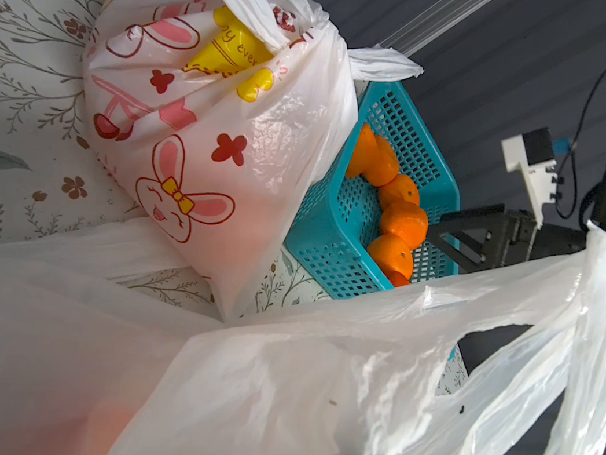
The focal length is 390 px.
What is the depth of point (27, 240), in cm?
24.6
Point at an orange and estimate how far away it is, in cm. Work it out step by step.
Location: (388, 250)
Edge pixels: (376, 239), (412, 274)
Apparent size = sqrt((412 - 376)^2 + (274 - 239)^2) = 50 px
Physical size ≈ 6.8 cm
Distance from the camera = focal length * physical size / apparent size = 390 * 6.8 / 50 = 53.0 cm
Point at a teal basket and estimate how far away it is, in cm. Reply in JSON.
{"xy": [334, 230], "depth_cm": 39.0}
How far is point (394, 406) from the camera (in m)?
0.102
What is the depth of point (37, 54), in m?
0.284
